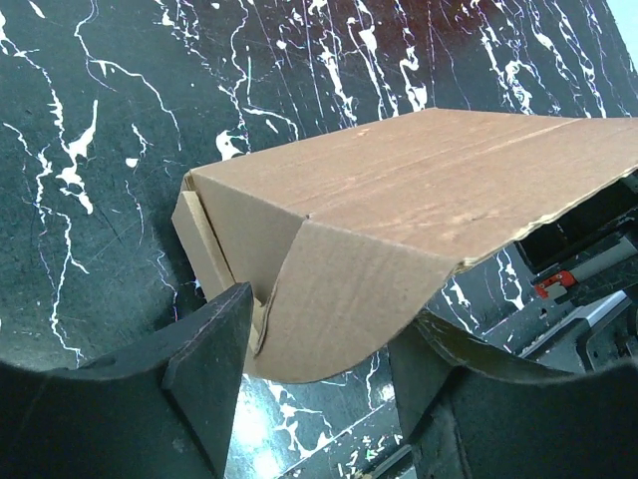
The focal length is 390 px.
Measured in 3D, the distance from point <198, 373> to point <139, 152> is 17.2 centimeters.
The camera sees point <356, 121> at a depth of 29.1 centimeters.
Point <279, 239> lies at roughly 13.9 centimeters from the camera.
Measured in 3D, the distance from point <524, 394> to point <344, 230> is 7.0 centimeters.
The real-world distance between point <215, 370> and point <279, 239> is approximately 5.3 centimeters.
Of point <198, 373> and point <344, 230>, the one sitting further away is point <344, 230>.
The distance between the lens and point <215, 370> is 10.1 centimeters.
